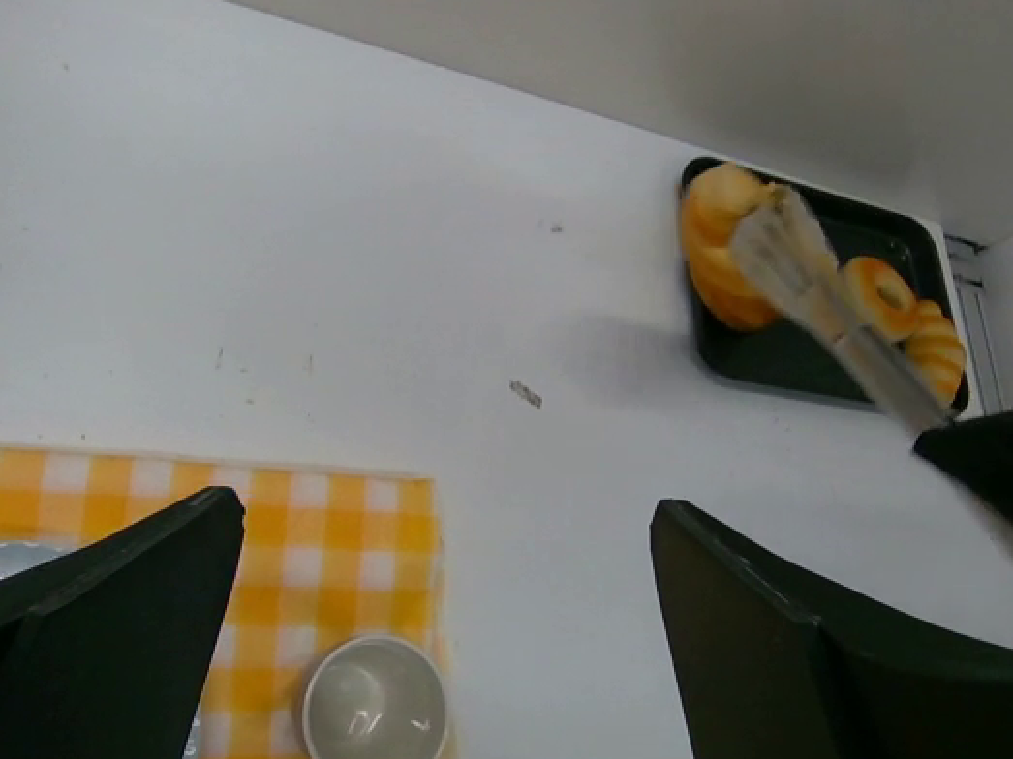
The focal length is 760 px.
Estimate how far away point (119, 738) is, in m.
0.10
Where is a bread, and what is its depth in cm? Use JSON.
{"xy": [934, 349], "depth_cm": 78.7}
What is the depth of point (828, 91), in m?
0.72
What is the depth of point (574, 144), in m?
0.73
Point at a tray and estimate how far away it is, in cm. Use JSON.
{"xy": [779, 357], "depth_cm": 73.9}
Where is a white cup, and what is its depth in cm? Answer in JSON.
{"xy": [376, 698], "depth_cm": 46.6}
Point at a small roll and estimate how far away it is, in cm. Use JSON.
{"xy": [880, 291], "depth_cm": 78.5}
